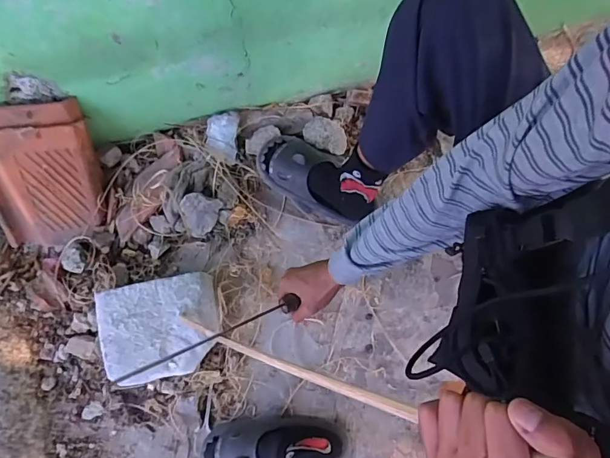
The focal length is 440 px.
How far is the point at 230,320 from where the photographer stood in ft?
3.081

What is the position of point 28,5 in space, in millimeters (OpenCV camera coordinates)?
(-408, -330, 643)

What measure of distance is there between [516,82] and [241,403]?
780 millimetres

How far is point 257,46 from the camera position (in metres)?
0.828

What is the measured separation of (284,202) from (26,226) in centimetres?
57.0

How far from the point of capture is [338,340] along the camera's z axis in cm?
93.3

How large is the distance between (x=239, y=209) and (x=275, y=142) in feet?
0.567

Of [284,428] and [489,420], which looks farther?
[284,428]

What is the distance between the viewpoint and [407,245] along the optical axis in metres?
0.589

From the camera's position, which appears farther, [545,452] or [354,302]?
[354,302]

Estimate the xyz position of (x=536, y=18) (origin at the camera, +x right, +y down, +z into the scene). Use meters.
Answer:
(0.503, -0.457, 0.947)

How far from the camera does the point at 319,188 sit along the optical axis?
36.24 inches

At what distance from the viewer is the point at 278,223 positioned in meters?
1.002

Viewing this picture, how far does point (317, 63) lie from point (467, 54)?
1.417ft

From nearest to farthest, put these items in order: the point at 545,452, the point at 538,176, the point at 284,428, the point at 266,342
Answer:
the point at 545,452
the point at 538,176
the point at 284,428
the point at 266,342

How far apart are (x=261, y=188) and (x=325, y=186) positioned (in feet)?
0.591

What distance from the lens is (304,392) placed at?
929mm

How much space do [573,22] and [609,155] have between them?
0.843 meters

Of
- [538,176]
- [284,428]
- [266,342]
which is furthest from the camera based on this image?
[266,342]

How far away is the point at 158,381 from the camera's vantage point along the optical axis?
918 millimetres

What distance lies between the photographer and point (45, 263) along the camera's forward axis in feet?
3.295

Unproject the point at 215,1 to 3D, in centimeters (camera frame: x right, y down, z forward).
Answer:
(-14.5, -36.9, 70.8)

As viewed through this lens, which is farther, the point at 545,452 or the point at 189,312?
the point at 189,312
